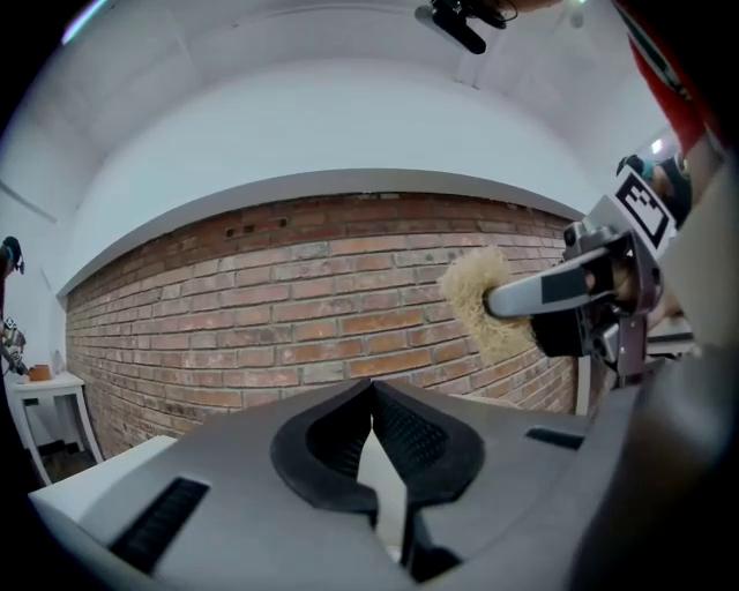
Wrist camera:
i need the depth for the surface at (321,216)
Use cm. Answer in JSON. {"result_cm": 52.2}
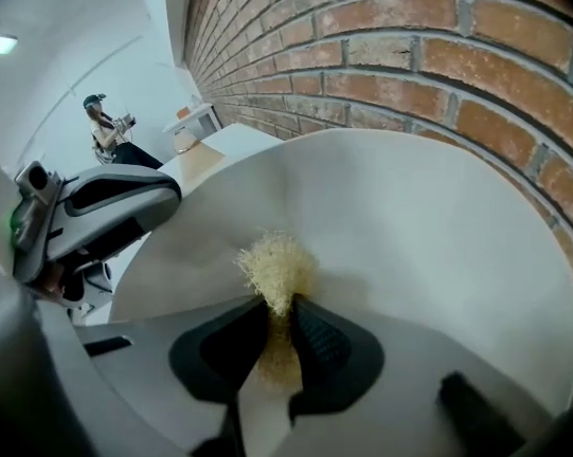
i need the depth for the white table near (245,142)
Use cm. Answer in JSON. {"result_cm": 38.6}
